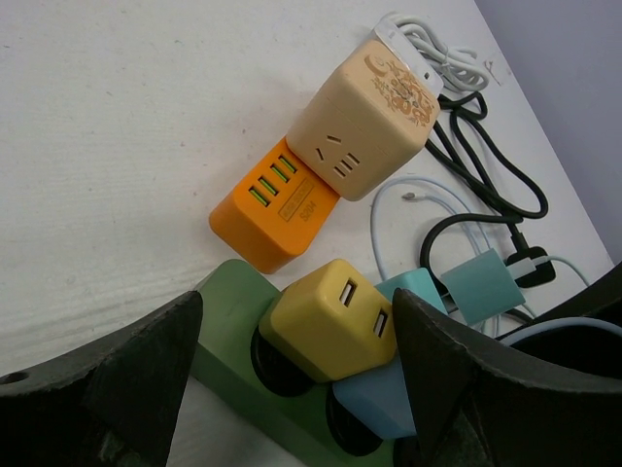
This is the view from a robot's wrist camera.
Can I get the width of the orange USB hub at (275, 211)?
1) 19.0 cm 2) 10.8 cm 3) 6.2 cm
3
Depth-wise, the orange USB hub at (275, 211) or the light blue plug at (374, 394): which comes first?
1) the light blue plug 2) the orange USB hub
1
